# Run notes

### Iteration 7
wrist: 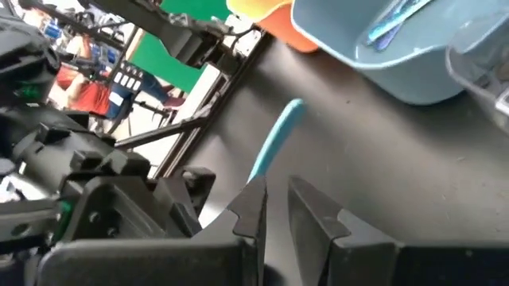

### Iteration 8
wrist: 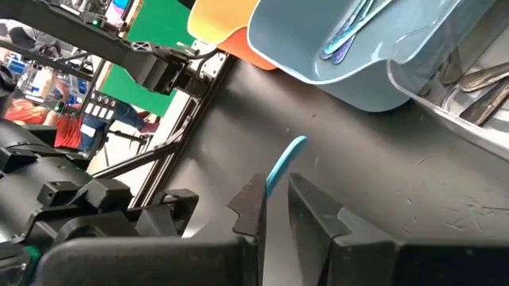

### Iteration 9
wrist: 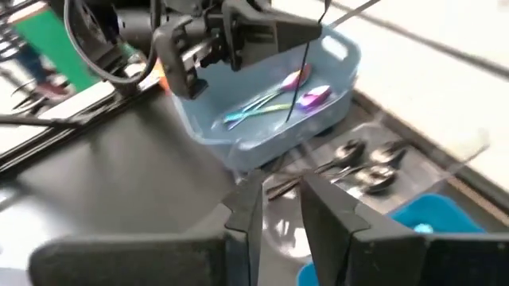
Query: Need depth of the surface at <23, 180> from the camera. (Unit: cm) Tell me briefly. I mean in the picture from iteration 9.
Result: 58 centimeters from the camera.
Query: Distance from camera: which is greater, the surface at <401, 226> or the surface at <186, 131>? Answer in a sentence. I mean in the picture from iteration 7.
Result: The surface at <186, 131> is farther.
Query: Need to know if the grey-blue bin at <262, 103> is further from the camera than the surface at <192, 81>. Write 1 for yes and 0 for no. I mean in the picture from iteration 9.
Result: 1
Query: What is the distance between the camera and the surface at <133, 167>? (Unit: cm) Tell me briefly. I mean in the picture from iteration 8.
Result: Close to 54 centimeters.
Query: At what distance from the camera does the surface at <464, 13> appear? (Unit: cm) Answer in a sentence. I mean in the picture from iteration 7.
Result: The surface at <464, 13> sits about 27 centimeters away.
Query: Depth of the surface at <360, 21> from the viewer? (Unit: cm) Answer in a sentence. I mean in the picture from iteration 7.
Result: Its depth is about 34 centimeters.
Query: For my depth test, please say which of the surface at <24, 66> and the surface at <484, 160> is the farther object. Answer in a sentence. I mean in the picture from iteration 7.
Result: The surface at <484, 160> is farther.
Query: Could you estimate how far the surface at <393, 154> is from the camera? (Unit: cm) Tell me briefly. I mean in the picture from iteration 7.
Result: Close to 28 centimeters.
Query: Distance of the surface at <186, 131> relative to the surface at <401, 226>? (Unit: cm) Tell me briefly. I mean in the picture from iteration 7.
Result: Around 48 centimeters.
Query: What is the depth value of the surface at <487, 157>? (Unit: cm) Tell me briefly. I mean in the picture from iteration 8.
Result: Close to 22 centimeters.
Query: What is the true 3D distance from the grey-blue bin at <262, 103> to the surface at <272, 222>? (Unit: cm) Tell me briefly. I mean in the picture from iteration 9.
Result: Straight line: 24 centimeters.
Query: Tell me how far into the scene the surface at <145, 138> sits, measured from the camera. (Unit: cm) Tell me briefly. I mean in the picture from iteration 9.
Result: Estimated at 56 centimeters.
